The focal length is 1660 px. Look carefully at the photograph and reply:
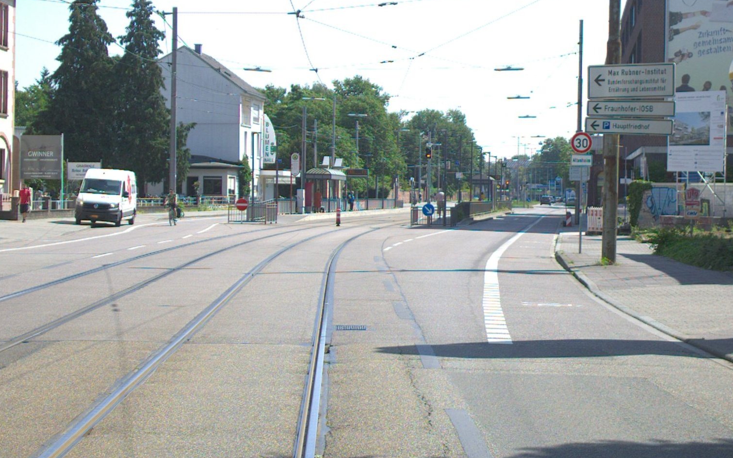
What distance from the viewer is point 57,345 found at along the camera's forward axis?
52.3 ft

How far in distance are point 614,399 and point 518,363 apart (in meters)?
2.34

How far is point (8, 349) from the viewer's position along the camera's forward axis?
51.8ft

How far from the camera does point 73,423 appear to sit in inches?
417

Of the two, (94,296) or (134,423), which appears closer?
(134,423)

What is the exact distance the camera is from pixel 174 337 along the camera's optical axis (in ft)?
55.5

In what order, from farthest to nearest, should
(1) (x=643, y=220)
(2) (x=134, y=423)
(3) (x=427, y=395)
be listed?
(1) (x=643, y=220) > (3) (x=427, y=395) > (2) (x=134, y=423)

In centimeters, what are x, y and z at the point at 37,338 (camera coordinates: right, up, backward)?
(-333, -110, -1684)

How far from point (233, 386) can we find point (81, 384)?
1.15 meters

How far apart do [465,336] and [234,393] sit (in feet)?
17.9

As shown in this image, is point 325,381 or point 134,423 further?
point 325,381

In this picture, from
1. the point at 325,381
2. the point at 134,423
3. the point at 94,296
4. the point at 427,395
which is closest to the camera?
the point at 134,423

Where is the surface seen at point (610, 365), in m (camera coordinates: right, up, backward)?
(2.21, -1.22, -15.05)

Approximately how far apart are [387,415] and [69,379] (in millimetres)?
3081

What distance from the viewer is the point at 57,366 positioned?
14.0 m

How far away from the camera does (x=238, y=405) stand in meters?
11.7

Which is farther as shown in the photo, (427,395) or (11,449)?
(427,395)

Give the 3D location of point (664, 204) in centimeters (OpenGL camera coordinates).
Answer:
(1201, 98, -6679)

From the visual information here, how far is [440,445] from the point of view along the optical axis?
9.96 meters

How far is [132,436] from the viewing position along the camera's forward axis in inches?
407

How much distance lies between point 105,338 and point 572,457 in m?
8.05

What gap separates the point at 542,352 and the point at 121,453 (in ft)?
23.9

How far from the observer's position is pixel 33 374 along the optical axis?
13402 millimetres
